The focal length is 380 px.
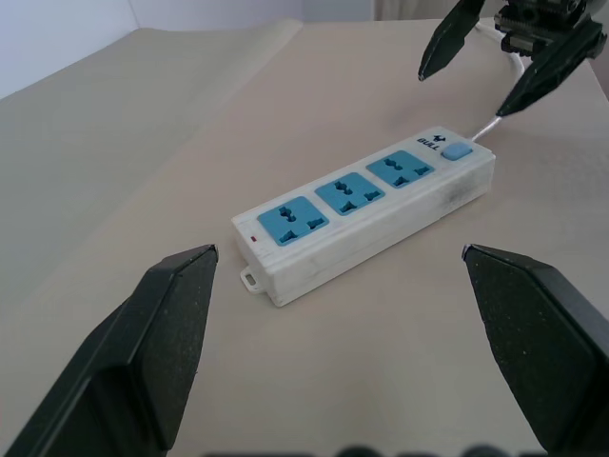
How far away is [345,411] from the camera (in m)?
0.166

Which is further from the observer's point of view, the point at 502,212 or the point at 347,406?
the point at 502,212

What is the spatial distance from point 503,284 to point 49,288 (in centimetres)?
27.4

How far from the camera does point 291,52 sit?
22.22 inches

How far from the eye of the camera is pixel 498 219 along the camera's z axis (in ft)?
0.809

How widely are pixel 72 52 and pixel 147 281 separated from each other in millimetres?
739

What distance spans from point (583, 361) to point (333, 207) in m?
0.174

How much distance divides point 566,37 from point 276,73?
0.359m

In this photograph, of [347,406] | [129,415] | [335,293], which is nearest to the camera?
[129,415]

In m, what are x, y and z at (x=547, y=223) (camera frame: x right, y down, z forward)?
(0.158, -0.005, 0.238)

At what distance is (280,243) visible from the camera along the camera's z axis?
21.0 centimetres

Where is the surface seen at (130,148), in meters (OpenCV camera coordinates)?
(-0.182, -0.088, 0.392)

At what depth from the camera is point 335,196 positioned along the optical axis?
9.26 inches

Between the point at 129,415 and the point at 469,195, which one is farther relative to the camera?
the point at 469,195

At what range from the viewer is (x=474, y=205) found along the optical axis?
0.260 m

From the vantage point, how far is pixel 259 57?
56.6 centimetres

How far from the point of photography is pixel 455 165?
0.244 metres

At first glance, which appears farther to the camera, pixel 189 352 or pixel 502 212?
pixel 502 212

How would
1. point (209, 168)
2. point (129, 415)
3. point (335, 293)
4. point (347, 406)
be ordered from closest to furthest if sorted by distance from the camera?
point (129, 415)
point (347, 406)
point (335, 293)
point (209, 168)

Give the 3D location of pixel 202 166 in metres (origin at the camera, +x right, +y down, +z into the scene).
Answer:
(-0.093, -0.060, 0.344)

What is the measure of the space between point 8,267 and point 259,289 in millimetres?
197

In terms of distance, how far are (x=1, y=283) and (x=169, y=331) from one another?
0.268 metres

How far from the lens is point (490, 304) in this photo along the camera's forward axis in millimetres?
89
